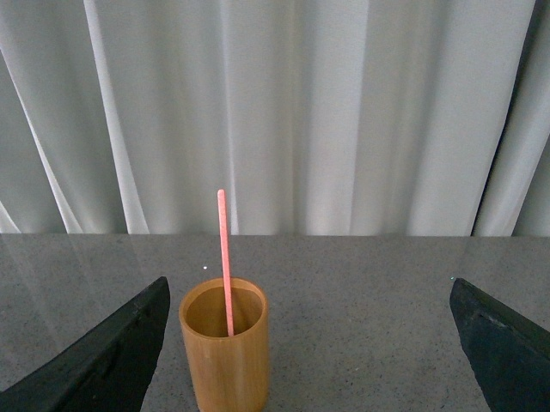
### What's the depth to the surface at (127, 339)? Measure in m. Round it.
approx. 0.08 m

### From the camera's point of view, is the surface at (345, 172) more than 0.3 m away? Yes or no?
yes

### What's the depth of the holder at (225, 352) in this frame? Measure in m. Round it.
approx. 0.29 m

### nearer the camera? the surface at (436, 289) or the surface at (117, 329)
the surface at (117, 329)

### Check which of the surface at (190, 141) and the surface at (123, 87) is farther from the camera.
the surface at (190, 141)

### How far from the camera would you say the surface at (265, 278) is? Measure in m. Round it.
approx. 0.54 m

